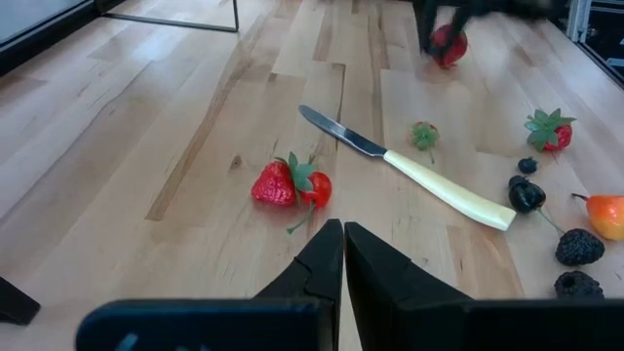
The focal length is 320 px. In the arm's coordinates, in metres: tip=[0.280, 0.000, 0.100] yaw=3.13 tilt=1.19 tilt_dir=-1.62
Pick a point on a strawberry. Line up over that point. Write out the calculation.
Strawberry: at (549, 127)
Where the gripper would land: (318, 343)
Error right in the image ≈ 0.216 m
Error up in the image ≈ 0.184 m
Image right, in the arm's axes = (cos(yaw), sin(yaw)) = (cos(3.13), sin(3.13)) = (-1.000, 0.012)
Image up, in the arm's axes = (-sin(yaw), cos(yaw)) = (-0.012, -1.000)
Move = error right × image right + error up × image up = 0.216 × (-1.000, 0.012) + 0.184 × (-0.012, -1.000) = (-0.218, -0.181) m
Goal = tip + move = (0.280, 0.000) + (-0.218, -0.181) = (0.062, -0.181) m
Distance to move = √((-0.218)² + (-0.181)²) = 0.283 m
Lined up before moving (within 0.02 m)? 0.283 ≥ 0.02, so no
